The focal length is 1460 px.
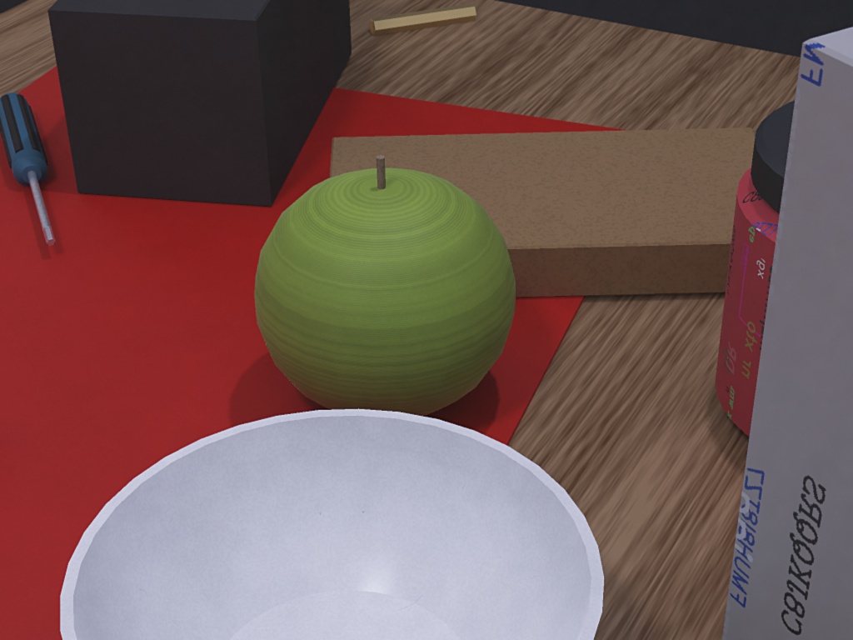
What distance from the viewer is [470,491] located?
392 millimetres

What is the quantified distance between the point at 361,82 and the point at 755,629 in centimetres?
42.7

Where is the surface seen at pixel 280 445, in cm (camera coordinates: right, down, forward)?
(-4.0, 3.4, 39.8)

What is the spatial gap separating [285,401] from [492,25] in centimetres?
33.1

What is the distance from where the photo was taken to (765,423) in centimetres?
29.1

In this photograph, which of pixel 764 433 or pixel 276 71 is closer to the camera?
pixel 764 433

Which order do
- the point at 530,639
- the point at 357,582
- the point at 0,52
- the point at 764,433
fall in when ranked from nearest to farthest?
1. the point at 764,433
2. the point at 530,639
3. the point at 357,582
4. the point at 0,52

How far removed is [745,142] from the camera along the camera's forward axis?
58.0cm

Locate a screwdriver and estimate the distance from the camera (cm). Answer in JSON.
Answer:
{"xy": [25, 152], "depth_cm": 59.8}

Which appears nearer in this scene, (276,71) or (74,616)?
(74,616)

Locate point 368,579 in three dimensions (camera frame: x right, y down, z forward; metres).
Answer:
(-0.016, 0.070, 0.398)

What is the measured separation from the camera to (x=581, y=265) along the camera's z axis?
519mm

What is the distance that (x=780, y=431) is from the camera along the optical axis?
0.287 meters

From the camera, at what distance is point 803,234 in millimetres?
264

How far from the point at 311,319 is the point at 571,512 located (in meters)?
0.106

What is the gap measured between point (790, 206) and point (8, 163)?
417 millimetres

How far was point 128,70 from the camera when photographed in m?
0.562

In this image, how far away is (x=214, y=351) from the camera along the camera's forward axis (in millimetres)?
502
